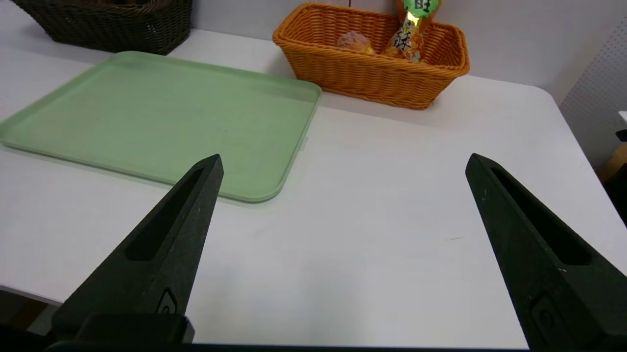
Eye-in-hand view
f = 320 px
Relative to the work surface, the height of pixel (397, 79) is six centimetres.
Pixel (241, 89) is zero centimetres above the work surface.
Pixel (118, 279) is twenty-two centimetres above the work surface.
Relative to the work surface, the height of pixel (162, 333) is twenty-two centimetres.
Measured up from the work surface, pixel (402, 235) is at zero centimetres.
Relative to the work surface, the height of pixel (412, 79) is six centimetres.
